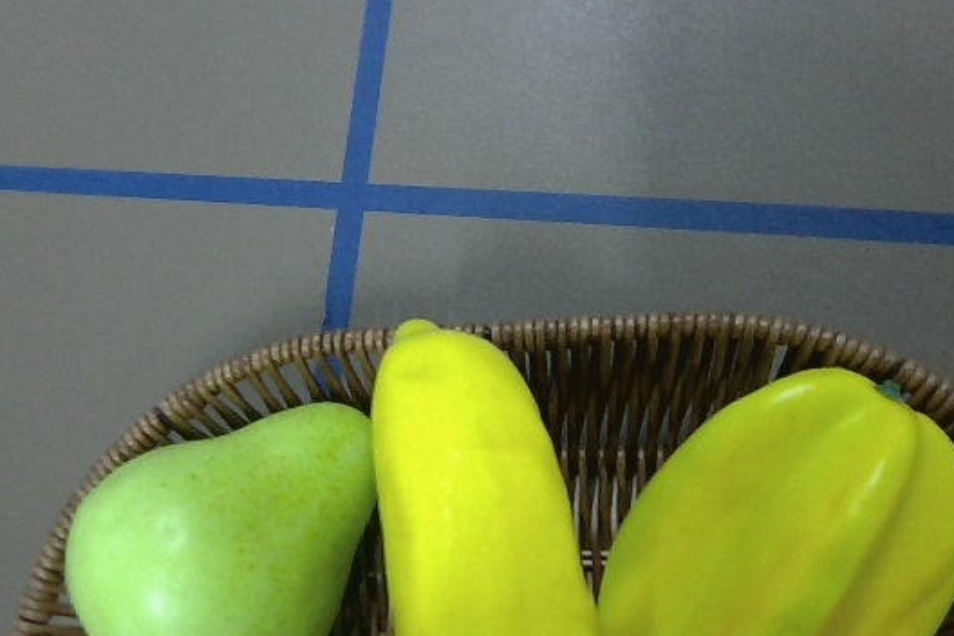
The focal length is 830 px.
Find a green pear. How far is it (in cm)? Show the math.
Location: (212, 561)
Edges: (76, 612), (366, 526)
Size in pixels = √((366 - 76)² + (612 - 526)²) = 302 px
Real size ≈ 7.7 cm
Depth = focal length · real size / size in pixels = 830 · 7.7 / 302 = 21.2 cm
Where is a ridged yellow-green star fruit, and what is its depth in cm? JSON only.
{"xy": [788, 561], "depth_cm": 18.3}
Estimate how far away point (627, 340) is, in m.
0.235
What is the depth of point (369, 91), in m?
0.303
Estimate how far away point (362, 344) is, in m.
0.247
